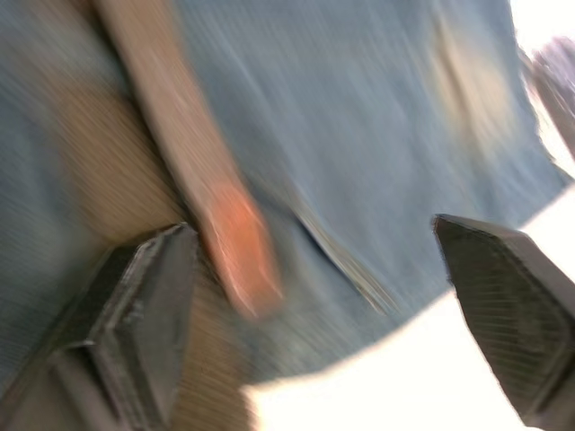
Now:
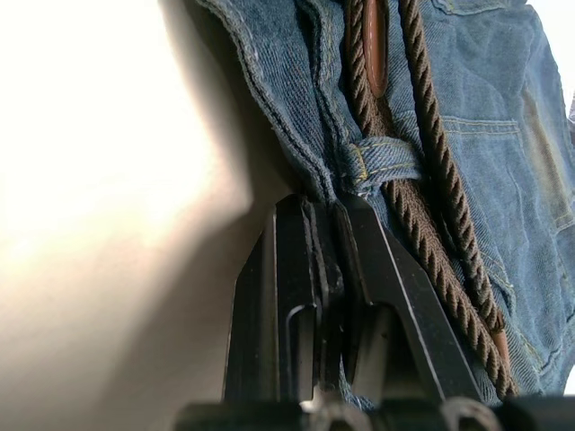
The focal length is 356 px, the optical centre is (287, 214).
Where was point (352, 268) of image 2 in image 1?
on the gripper
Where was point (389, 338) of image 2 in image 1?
on the gripper
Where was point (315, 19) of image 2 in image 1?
out of view
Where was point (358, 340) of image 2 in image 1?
on the gripper
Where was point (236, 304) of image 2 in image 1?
on the gripper
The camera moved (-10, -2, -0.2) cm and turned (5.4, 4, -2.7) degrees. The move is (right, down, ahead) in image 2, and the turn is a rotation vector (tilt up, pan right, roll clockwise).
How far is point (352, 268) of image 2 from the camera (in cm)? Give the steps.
Match in image 1: it moves with the camera, so can't triangulate
Depth ≈ 6.4 cm
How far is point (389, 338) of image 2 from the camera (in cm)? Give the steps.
Match in image 1: it moves with the camera, so can't triangulate
Depth ≈ 5.9 cm
